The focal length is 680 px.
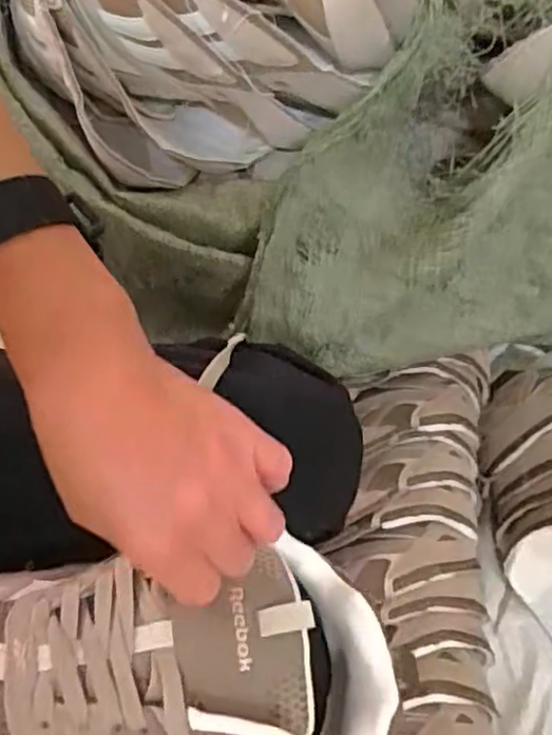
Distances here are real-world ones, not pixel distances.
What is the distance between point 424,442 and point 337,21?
349mm

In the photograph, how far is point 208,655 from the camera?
11.80 inches

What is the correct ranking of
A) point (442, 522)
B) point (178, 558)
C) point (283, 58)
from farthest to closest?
1. point (442, 522)
2. point (283, 58)
3. point (178, 558)

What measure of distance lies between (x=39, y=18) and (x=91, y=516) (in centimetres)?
40.0

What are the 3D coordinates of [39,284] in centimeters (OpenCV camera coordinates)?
(-8.7, -3.1, 23.9)

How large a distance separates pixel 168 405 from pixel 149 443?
1.6cm

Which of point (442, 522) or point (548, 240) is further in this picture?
point (442, 522)

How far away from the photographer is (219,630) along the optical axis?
0.303 meters

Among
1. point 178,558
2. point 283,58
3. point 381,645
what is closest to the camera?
point 178,558

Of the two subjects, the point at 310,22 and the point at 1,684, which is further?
the point at 310,22

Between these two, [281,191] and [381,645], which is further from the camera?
[281,191]

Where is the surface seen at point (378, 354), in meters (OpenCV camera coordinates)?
(0.083, -0.014, 0.587)

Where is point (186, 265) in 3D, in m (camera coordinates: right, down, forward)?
(-0.074, -0.084, 0.528)

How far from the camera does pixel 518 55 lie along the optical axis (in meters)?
0.443

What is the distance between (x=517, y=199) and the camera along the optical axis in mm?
511

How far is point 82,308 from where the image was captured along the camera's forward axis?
0.794 feet

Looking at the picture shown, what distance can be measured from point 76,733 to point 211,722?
0.057 metres

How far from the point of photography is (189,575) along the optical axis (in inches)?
10.60

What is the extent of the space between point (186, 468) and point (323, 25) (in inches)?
14.71

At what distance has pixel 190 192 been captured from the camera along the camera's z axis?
1.687 ft

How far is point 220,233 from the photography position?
0.519 metres

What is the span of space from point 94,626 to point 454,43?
16.52 inches

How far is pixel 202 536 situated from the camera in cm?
26.7
